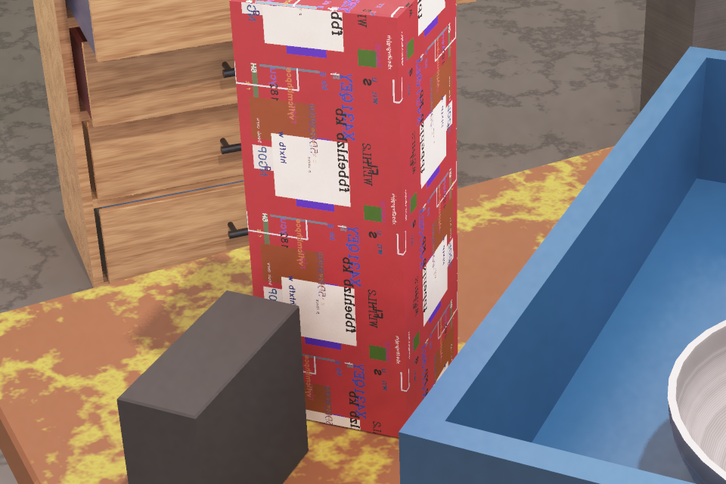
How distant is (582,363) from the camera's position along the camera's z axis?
2.238 ft

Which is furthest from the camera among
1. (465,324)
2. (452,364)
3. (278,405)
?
(465,324)

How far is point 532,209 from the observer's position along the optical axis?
0.819 metres

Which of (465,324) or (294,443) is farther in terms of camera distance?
(465,324)

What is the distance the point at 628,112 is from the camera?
2.572 metres

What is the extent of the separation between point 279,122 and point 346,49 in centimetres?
4.5

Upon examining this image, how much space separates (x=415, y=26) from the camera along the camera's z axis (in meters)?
0.569

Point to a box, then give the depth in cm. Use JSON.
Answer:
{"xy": [221, 400], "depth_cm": 55.2}

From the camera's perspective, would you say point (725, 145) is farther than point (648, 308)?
Yes

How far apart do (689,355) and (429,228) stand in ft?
0.383

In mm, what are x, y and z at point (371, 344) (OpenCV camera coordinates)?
(4, 42, 623)

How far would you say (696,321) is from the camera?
2.329ft

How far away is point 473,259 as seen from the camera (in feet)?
2.538

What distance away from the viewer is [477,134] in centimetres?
251.6

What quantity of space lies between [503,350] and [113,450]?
0.180 m

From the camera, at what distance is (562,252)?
62.6 centimetres

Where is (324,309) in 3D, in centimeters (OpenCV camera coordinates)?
(-1.6, 2.8, 62.4)

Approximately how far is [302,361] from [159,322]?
0.382ft
